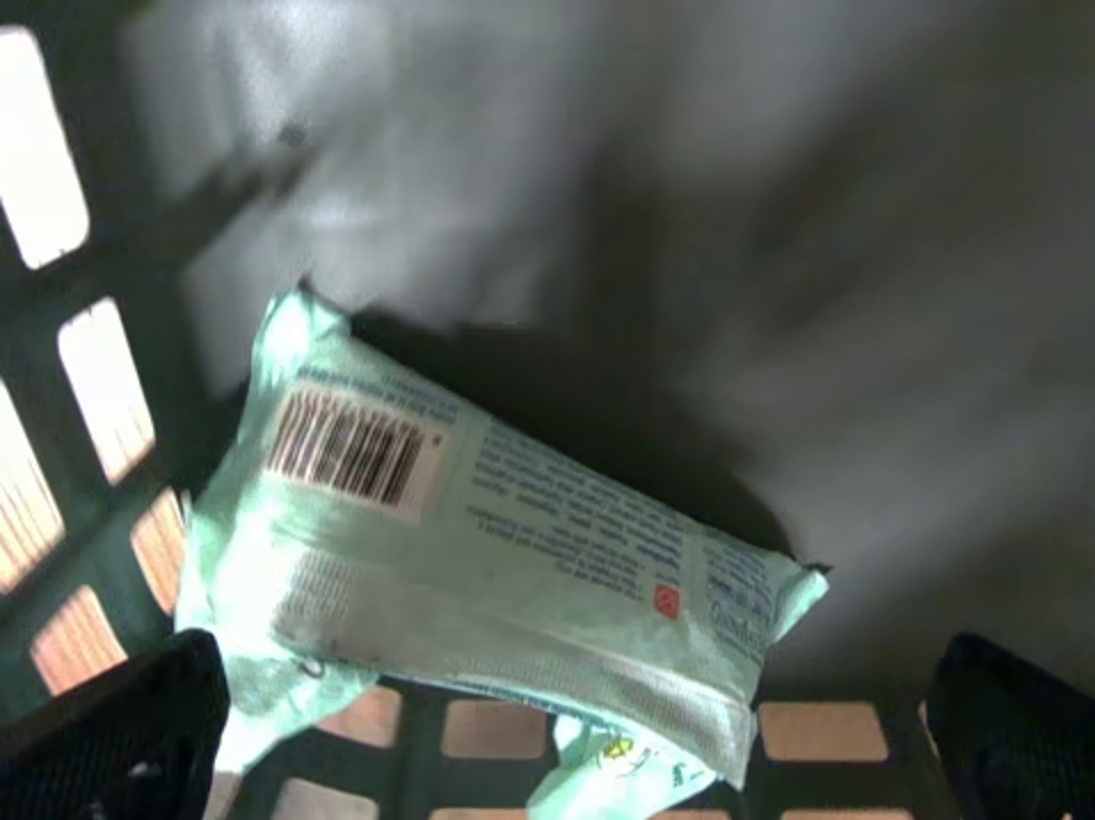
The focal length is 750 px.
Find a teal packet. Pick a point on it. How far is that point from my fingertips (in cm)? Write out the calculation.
Where the fingertips would meet: at (565, 676), depth ~ 9.5 cm
Teal packet: at (417, 551), depth ~ 11.6 cm
Ahead = object depth - fingertip depth = 11.6 - 9.5 = 2.1 cm
Right of the fingertips ~ -2.3 cm
Down from the fingertips ~ -1.2 cm
Straight-line distance = sqrt(ahead**2 + right**2 + down**2) = sqrt(2.1**2 + (-2.3)**2 + (-1.2)**2) = 3.3 cm
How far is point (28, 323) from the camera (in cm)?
9.7
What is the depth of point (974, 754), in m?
0.086
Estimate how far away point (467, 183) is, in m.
0.121
